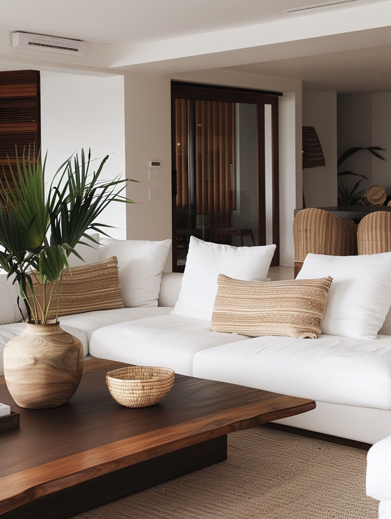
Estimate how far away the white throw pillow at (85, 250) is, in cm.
448.4
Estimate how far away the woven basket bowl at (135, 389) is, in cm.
234.2
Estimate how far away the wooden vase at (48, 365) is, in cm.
232.8
